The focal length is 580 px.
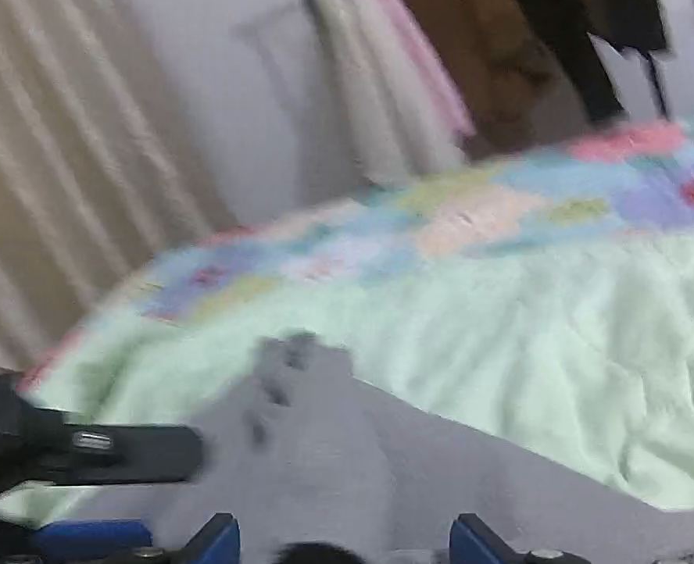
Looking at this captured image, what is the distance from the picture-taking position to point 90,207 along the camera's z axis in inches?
51.00

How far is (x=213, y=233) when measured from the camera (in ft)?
5.163

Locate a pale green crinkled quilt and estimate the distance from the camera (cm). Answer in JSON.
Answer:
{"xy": [692, 394], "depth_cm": 23.6}

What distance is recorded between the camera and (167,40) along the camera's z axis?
4.817ft

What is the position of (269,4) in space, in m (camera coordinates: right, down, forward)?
(-0.187, -0.698, 1.334)

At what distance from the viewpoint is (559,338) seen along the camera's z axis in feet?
1.017

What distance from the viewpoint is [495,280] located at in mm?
393

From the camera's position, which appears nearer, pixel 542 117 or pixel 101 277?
pixel 542 117

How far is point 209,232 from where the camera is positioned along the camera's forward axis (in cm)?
156.2

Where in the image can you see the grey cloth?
(334, 458)

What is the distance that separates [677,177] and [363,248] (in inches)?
12.44

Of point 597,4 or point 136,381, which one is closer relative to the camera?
point 136,381

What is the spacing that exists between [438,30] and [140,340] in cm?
71.7

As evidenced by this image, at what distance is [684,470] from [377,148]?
864mm

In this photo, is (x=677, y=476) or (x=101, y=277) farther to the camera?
(x=101, y=277)

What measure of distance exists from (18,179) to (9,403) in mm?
1204

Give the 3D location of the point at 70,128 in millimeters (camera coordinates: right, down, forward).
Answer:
(-649, -392, 1265)

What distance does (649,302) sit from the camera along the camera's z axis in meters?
0.298

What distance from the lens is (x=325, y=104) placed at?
1.442 meters
